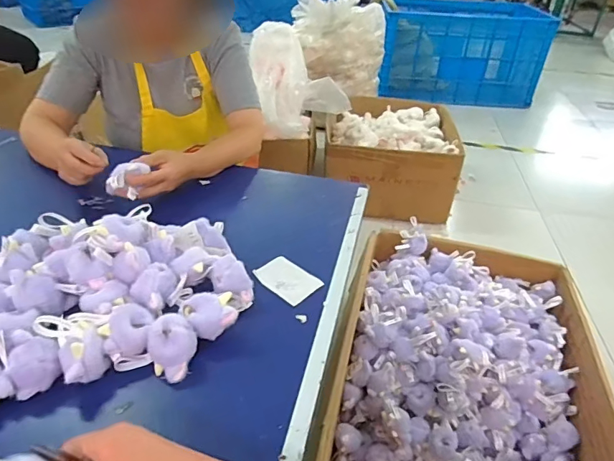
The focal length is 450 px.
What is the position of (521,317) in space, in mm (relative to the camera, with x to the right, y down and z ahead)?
(484, 196, 1004)

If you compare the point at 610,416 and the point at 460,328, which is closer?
the point at 610,416

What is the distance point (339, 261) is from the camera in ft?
2.135

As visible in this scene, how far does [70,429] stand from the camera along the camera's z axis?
424 millimetres

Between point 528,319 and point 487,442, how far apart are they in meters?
0.303

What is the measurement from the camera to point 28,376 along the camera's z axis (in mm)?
442

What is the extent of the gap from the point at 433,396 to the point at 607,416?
0.290m

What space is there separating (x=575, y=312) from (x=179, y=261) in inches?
34.21

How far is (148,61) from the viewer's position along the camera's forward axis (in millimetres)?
925

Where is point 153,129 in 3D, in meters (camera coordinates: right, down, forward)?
(-0.328, -0.215, 0.951)

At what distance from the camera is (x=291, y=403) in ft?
1.497

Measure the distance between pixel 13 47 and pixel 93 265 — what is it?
1.997 m

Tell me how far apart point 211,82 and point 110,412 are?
0.716 meters

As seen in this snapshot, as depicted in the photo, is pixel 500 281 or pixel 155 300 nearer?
pixel 155 300

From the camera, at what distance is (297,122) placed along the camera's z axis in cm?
161.9

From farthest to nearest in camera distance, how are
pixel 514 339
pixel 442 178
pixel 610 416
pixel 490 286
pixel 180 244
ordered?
pixel 442 178 → pixel 490 286 → pixel 514 339 → pixel 610 416 → pixel 180 244

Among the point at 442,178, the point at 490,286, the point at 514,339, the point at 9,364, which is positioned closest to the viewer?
the point at 9,364

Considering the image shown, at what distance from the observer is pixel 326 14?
6.755ft

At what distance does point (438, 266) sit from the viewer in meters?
1.089

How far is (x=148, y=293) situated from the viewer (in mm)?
532

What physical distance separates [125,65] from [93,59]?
0.202ft

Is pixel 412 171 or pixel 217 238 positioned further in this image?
pixel 412 171

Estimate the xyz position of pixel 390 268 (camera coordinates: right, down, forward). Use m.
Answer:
(0.199, 0.091, 1.061)
